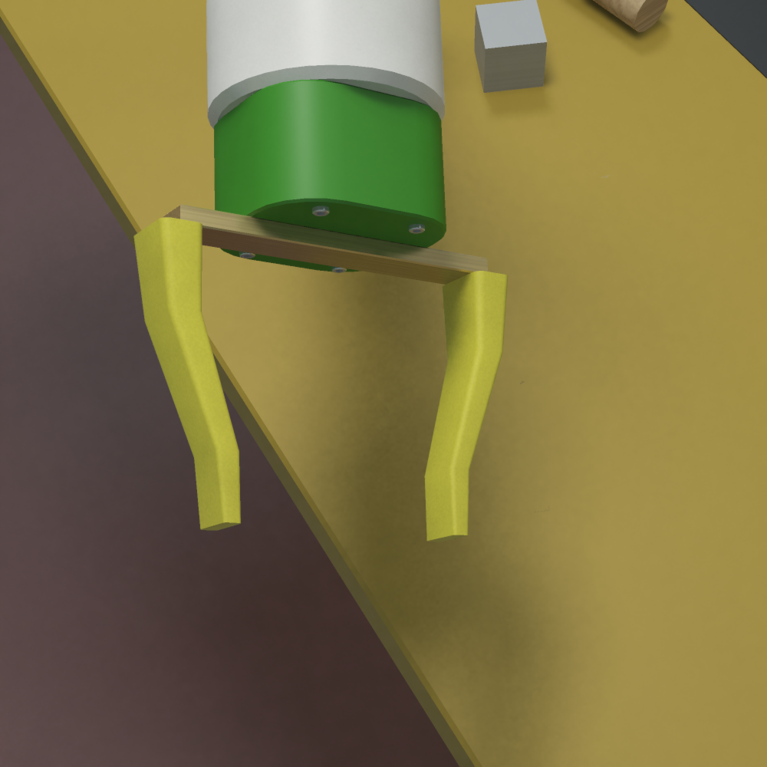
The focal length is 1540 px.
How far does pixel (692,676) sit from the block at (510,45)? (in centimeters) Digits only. 31.6
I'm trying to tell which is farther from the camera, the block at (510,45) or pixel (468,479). block at (510,45)
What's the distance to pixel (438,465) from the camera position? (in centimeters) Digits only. 48.2
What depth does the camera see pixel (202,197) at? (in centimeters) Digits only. 73.1
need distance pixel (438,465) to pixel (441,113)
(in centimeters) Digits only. 11.1
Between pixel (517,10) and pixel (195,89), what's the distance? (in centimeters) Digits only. 16.4
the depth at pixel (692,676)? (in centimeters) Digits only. 59.2
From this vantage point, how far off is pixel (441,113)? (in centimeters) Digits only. 48.5
